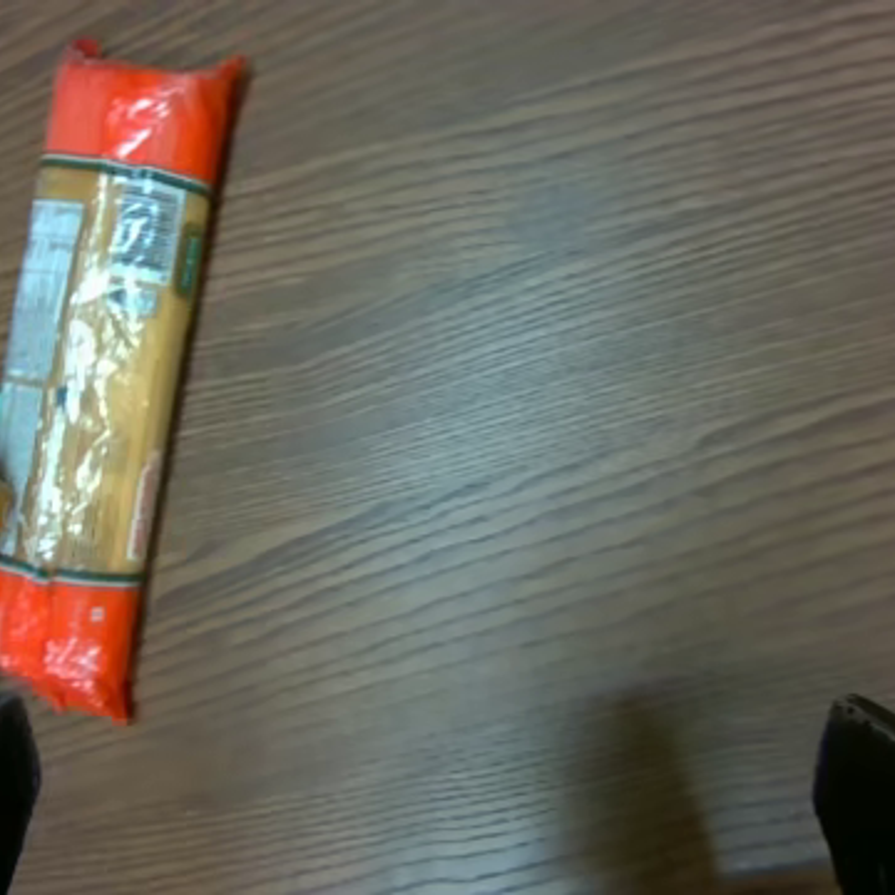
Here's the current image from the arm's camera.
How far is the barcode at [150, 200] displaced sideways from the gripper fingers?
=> left: 12.2 centimetres
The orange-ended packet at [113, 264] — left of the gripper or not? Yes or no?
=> yes
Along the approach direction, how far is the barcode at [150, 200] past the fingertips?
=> ~29.3 centimetres
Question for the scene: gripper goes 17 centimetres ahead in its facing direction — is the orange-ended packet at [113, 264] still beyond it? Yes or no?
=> yes
